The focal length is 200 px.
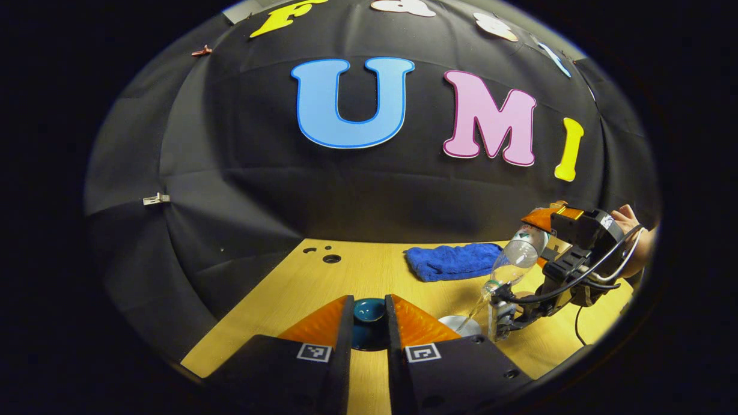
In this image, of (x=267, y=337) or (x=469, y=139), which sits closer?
(x=267, y=337)

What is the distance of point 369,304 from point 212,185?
662mm

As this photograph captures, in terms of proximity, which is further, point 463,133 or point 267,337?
point 463,133

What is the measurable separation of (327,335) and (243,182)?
61.4 centimetres

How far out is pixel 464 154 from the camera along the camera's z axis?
0.466 meters

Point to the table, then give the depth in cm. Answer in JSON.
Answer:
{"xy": [317, 283], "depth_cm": 41.0}

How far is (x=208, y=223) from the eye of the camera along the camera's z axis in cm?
48.1

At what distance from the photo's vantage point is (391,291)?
39.2 cm

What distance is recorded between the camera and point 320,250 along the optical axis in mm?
594

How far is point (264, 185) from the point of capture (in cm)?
53.7

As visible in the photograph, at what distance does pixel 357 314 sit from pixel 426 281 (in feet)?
1.189

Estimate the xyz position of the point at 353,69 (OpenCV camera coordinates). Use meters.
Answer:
(-0.042, -0.416, 0.389)

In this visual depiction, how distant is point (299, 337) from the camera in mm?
76

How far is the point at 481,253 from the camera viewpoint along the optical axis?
50.1cm

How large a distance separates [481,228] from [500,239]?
0.410 ft

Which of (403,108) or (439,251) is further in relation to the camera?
(439,251)

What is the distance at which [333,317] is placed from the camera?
0.103m

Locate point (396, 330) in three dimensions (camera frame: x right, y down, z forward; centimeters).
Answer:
(1.5, 7.7, 8.6)
